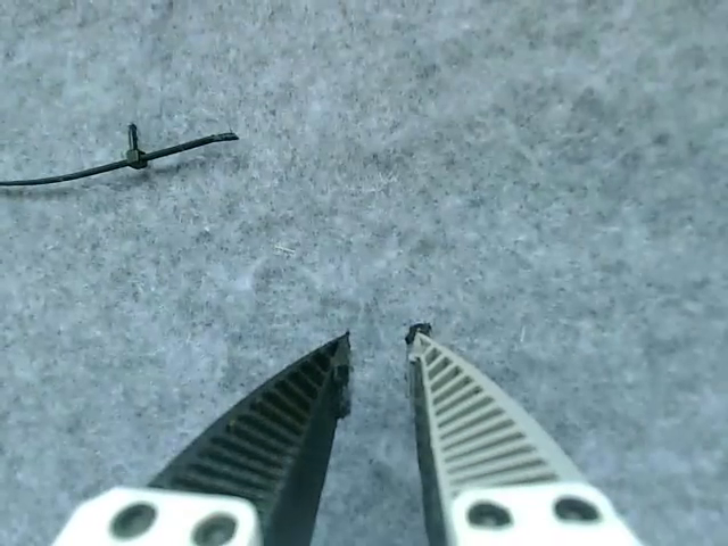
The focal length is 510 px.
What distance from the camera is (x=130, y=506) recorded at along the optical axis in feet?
0.247

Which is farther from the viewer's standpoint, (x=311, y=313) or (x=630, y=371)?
(x=311, y=313)

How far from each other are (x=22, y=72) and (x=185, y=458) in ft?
0.513

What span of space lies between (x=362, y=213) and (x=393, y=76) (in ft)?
0.121

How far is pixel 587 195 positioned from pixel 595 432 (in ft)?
0.184

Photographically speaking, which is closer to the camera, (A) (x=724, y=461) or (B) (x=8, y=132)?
(A) (x=724, y=461)

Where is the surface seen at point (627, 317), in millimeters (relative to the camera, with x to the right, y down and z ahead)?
(61, 11, 120)

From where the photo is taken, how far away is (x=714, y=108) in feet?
0.377

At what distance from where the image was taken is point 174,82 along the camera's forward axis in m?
0.156

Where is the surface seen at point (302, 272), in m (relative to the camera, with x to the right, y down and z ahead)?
(-0.017, 0.000, 0.143)

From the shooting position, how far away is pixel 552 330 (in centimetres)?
12.4

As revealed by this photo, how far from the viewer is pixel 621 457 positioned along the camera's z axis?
0.120 meters

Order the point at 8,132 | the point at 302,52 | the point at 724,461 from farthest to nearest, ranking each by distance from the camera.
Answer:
the point at 8,132
the point at 302,52
the point at 724,461

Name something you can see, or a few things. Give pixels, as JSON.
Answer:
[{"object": "loose cable tie", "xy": [132, 154]}]

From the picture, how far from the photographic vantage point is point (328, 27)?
14.2 cm

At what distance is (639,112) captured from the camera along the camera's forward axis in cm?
11.9

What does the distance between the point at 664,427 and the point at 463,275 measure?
0.186 feet

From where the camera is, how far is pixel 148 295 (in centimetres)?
15.8
